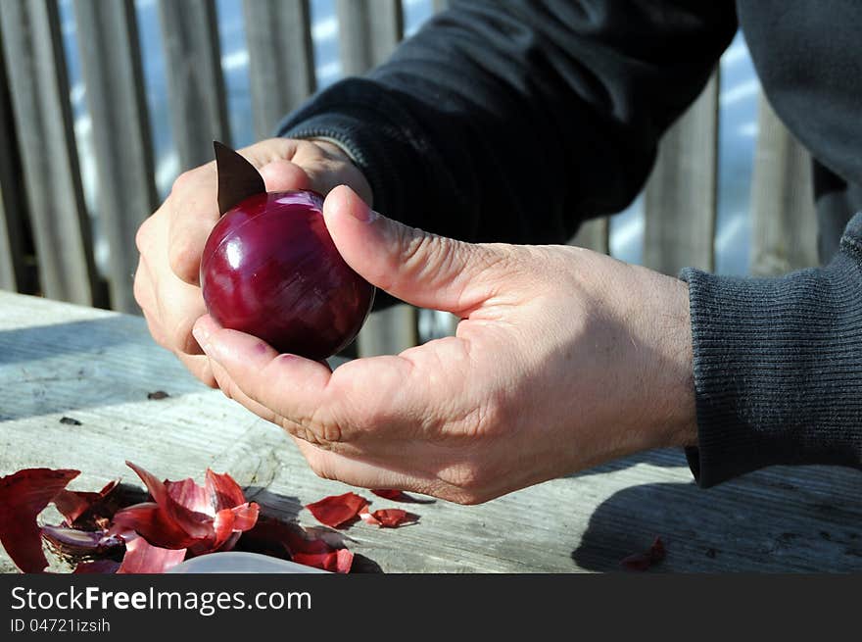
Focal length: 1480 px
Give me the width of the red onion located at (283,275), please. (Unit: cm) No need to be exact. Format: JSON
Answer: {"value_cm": 6}
